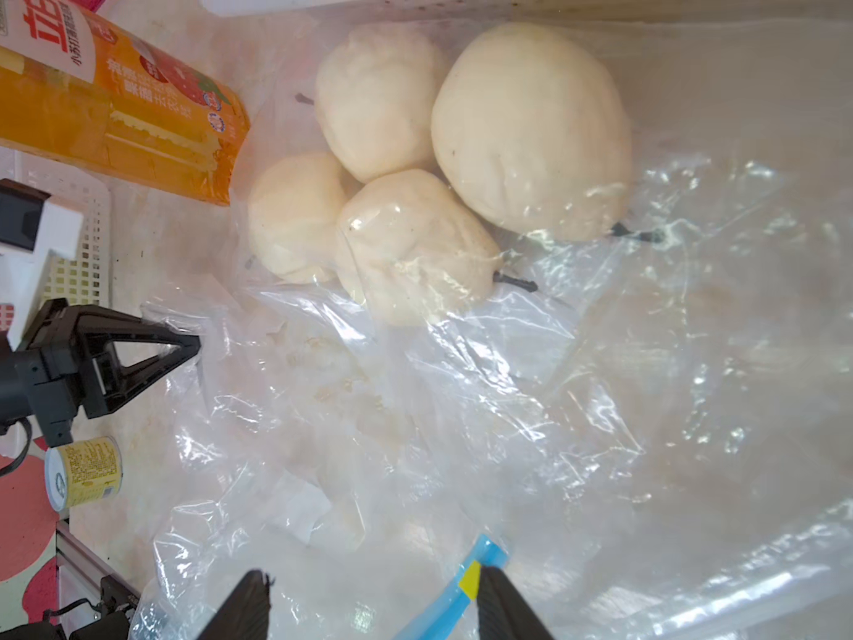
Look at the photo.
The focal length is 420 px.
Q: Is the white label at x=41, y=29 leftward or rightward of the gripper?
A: Left
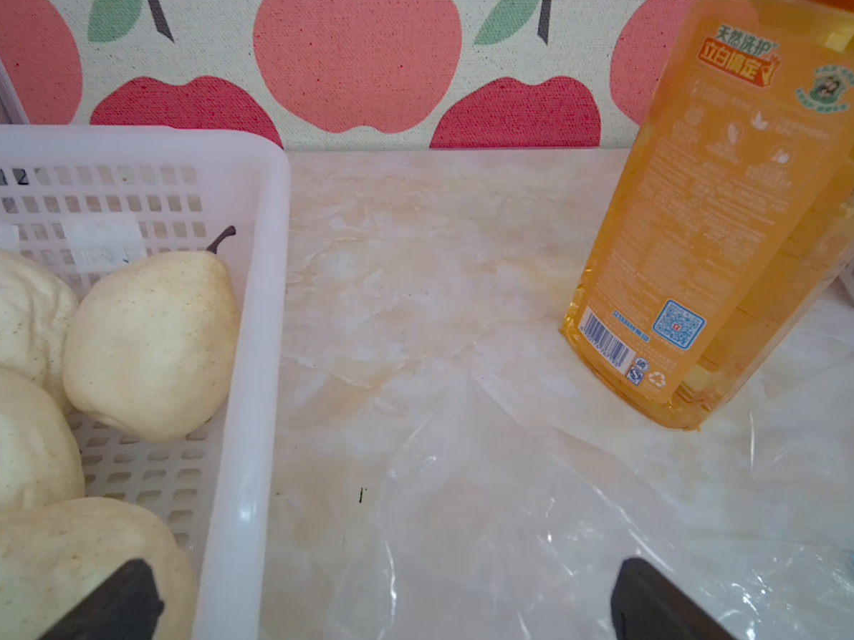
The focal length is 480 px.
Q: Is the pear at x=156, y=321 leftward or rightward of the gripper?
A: Left
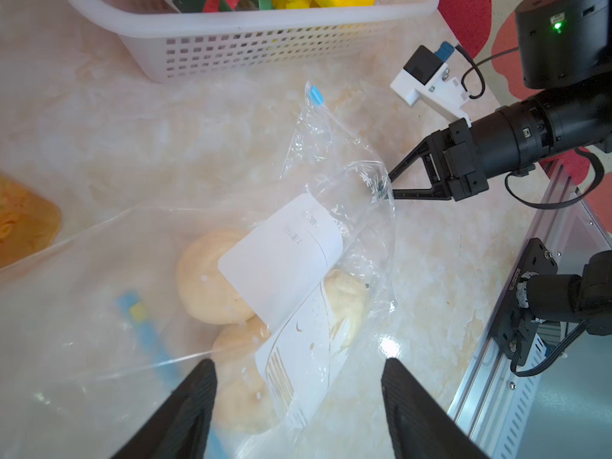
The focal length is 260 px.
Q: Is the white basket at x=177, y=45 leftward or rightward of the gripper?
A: Left
